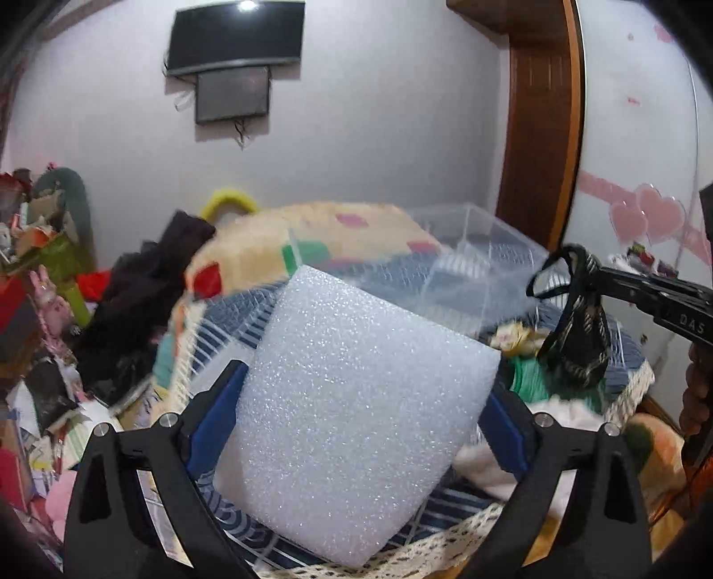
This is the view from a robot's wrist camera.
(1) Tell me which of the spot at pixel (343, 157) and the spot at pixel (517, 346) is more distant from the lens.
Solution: The spot at pixel (343, 157)
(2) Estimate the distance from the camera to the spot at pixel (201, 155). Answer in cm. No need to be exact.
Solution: Roughly 116 centimeters
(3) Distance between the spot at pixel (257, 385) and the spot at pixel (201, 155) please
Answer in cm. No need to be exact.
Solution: Roughly 152 centimeters
